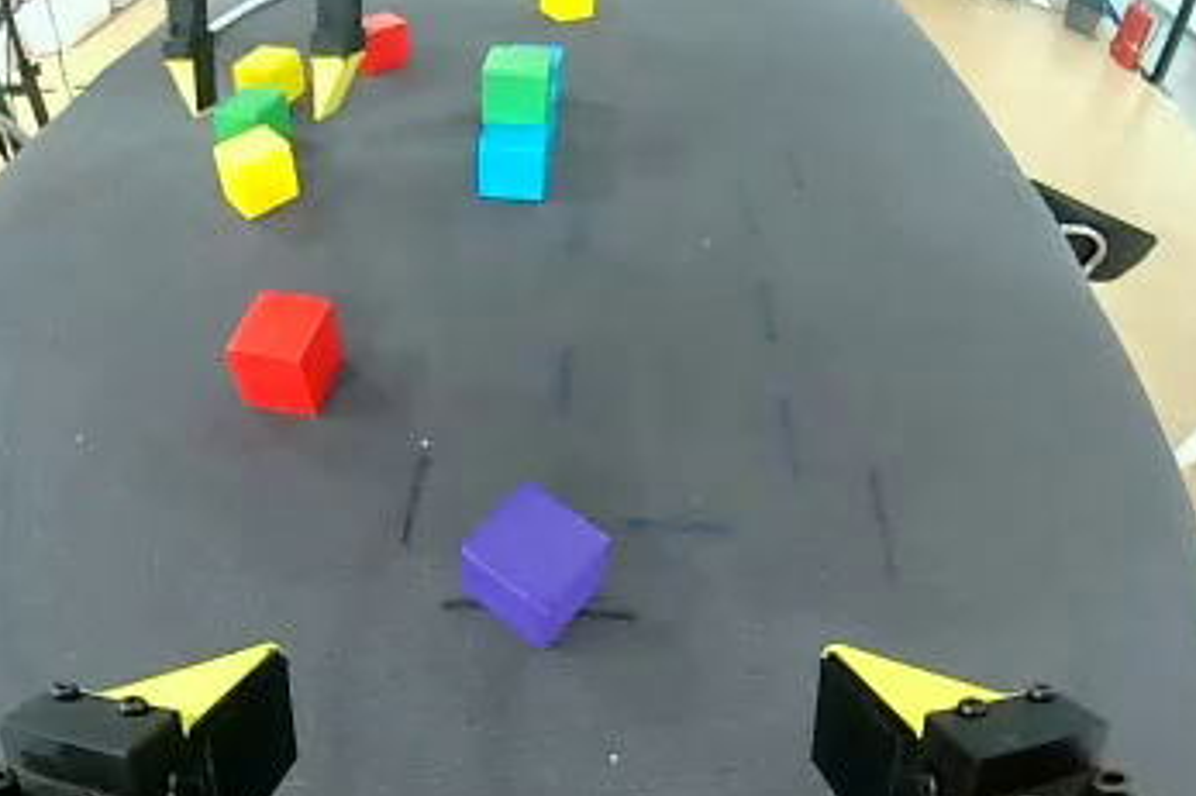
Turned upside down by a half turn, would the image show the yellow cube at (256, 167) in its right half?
yes

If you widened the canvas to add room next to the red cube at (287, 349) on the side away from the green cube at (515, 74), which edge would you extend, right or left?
left

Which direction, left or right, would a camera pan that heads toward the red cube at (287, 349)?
left

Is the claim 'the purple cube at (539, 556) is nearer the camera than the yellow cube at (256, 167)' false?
no

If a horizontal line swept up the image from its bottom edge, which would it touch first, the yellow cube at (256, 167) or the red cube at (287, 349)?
the red cube

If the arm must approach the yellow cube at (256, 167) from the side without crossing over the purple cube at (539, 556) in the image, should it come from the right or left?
left

